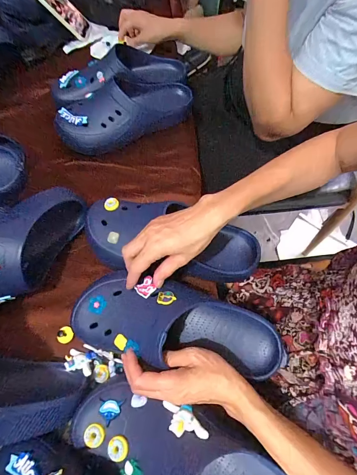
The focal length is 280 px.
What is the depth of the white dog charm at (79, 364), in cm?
40.6
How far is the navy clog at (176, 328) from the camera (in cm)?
38.3
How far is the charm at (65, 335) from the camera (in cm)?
43.1
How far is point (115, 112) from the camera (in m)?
0.537
